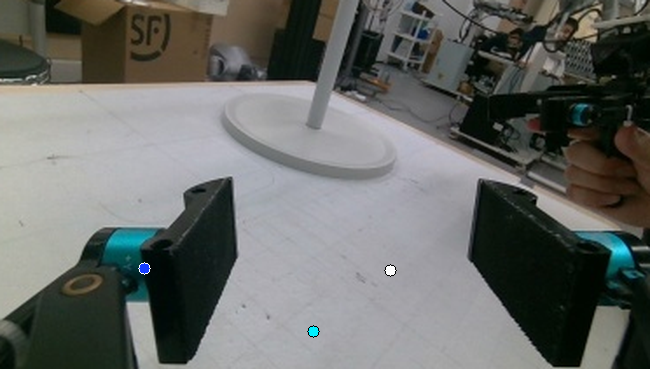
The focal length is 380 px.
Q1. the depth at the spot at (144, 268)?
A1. 0.067 m.

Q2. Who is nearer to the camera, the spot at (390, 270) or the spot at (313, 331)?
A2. The spot at (313, 331).

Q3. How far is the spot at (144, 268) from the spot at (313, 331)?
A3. 0.149 m.

